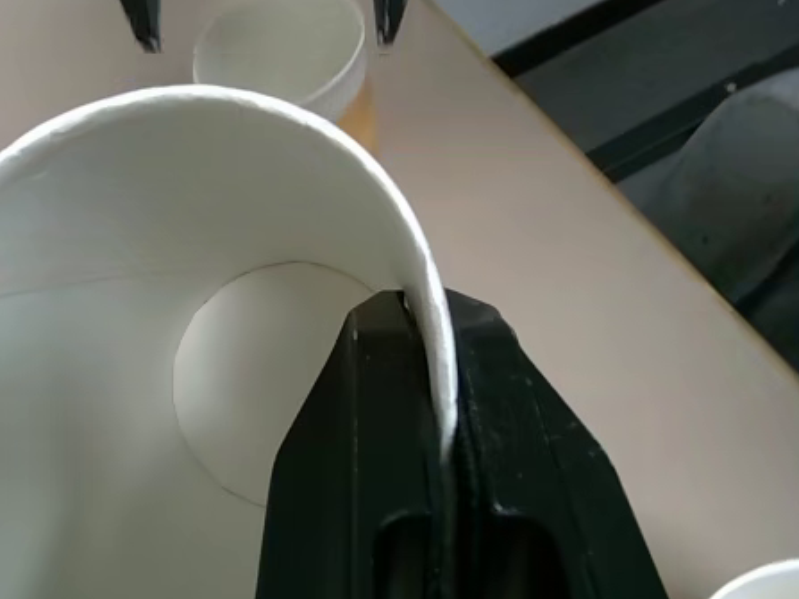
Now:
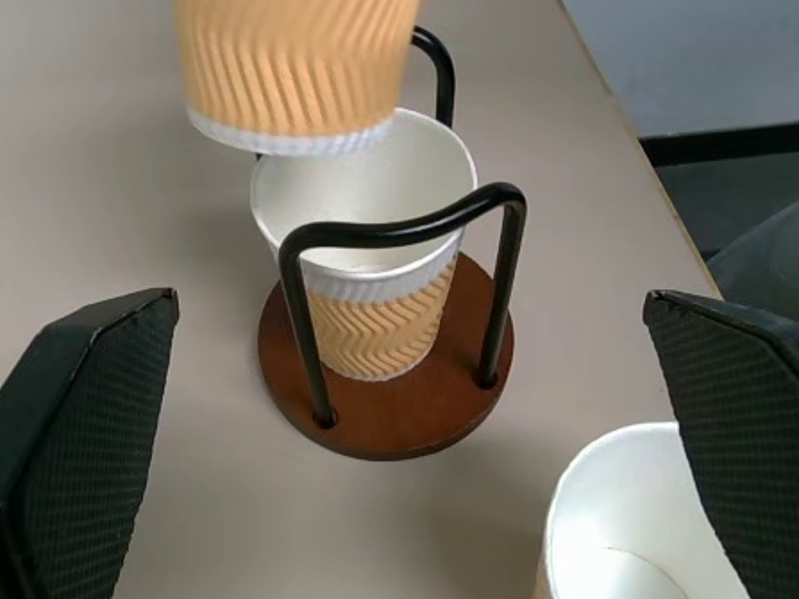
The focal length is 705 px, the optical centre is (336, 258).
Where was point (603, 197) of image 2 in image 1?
[549, 207]
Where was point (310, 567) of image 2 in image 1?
out of view
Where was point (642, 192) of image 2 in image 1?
[585, 186]
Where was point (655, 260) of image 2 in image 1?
[626, 259]
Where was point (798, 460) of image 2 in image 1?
on the gripper
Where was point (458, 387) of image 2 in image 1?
hidden
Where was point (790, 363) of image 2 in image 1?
on the gripper
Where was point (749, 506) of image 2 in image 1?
on the gripper
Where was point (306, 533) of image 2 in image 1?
out of view
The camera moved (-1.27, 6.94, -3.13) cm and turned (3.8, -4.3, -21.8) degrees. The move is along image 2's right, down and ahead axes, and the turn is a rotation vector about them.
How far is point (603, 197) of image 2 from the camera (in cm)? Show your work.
Match in image 1: (549, 207)
Lens distortion: small
Without the rotation = (549, 207) rotated by (-3.8, 4.3, 21.8) degrees = (602, 347)
Parallax in y = 347 - 197 = 150 px
Pixels from centre = 347 - 258 = 89 px
Depth = (focal length · move down - pixels from centre · move ahead) / parallax = (705 · 6.94 - 89 · (-3.13)) / 150 = (4892.7 - (-278.57)) / 150 = 5171.27 / 150 = 34.5 cm
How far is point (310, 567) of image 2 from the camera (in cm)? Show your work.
Match in image 1: out of view, so can't triangulate
Estimated depth ≈ 25.5 cm
